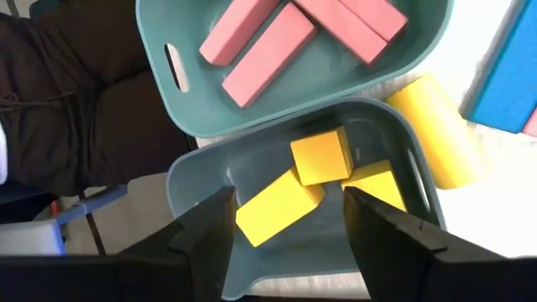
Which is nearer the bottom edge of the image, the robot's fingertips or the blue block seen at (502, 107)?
The robot's fingertips.
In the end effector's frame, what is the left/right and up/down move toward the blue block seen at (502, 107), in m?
0.111 m right, then 0.027 m up.
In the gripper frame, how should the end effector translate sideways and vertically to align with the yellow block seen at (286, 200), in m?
0.001 m right, then 0.039 m down.
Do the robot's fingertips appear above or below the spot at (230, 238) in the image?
Above.
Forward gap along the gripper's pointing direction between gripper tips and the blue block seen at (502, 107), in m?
0.044 m.
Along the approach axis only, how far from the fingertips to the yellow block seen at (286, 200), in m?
0.061 m.
